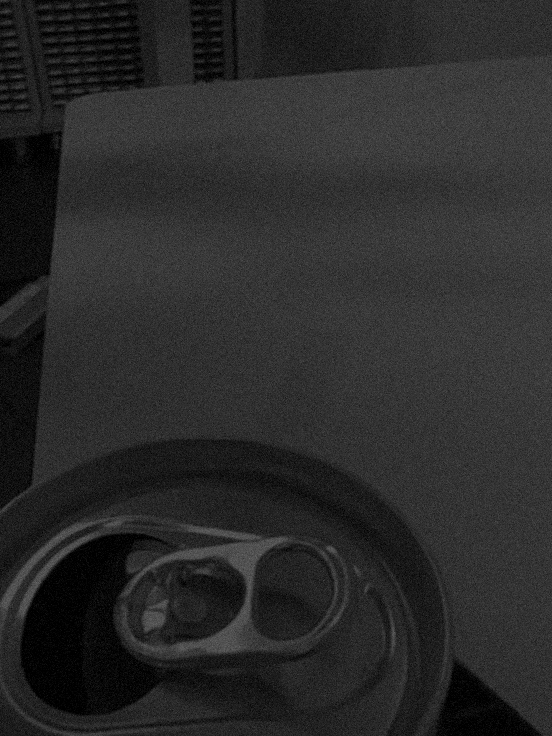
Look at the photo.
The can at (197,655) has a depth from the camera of 68 mm.
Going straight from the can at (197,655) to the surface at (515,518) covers 178 mm.
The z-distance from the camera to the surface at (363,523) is 81 mm.
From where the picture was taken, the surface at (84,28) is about 3046 mm away.
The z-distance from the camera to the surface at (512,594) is 200 mm.
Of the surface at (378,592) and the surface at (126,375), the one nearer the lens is the surface at (378,592).
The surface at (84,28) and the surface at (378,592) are 3384 mm apart.
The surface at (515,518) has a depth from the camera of 225 mm.
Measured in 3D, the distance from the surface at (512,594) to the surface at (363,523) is 138 mm.
